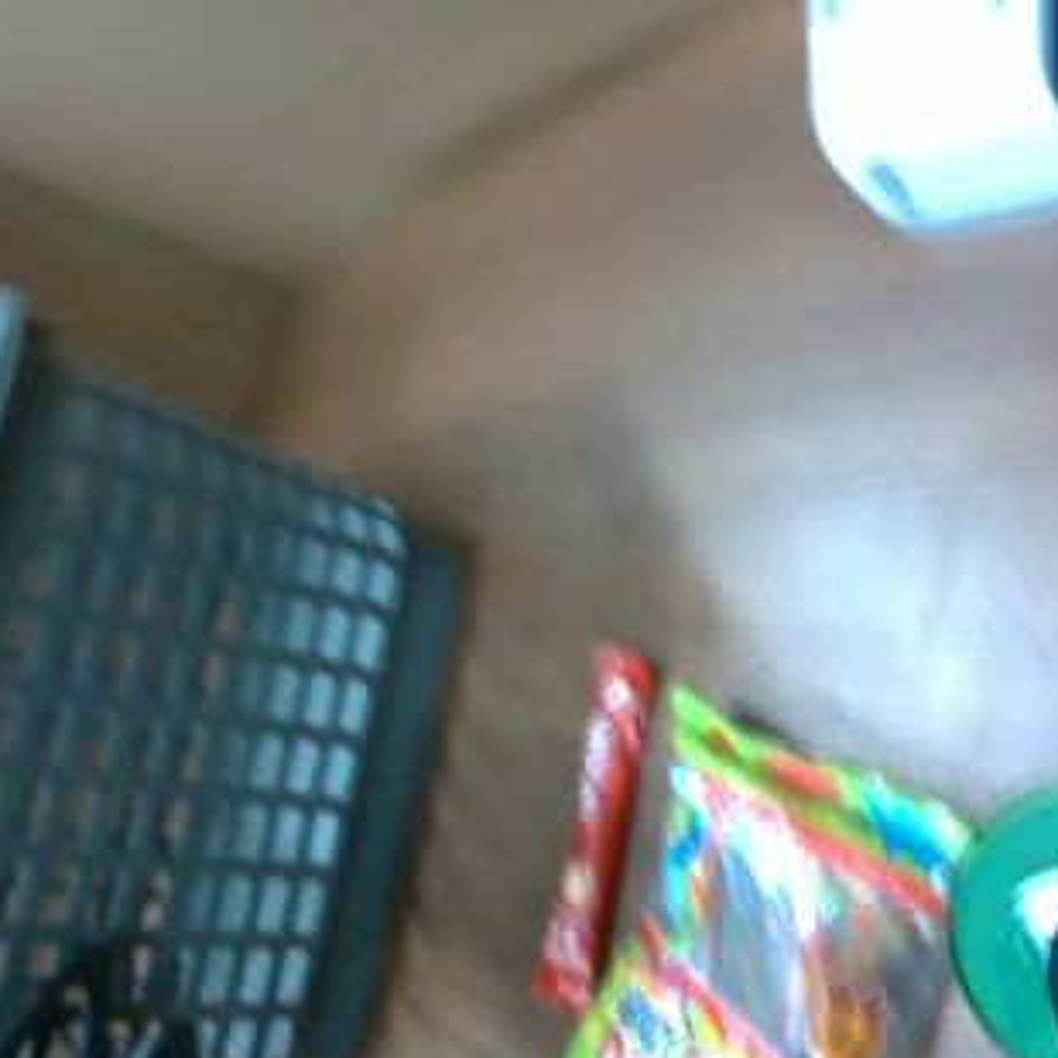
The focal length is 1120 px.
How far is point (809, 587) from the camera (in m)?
0.441
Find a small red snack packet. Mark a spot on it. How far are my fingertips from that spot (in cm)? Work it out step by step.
Where the fingertips would meet: at (518, 910), depth ≈ 9.5 cm
Small red snack packet: at (573, 953), depth ≈ 47.6 cm
Ahead = object depth − fingertip depth = 47.6 − 9.5 = 38.1 cm
Right of the fingertips ≈ 2.3 cm
Down from the fingertips ≈ 15.9 cm
Distance = √(ahead² + right² + down²) = √(38.1² + 2.3² + 15.9²) = 41.3 cm
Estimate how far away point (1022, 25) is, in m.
0.351
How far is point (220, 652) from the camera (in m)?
0.572
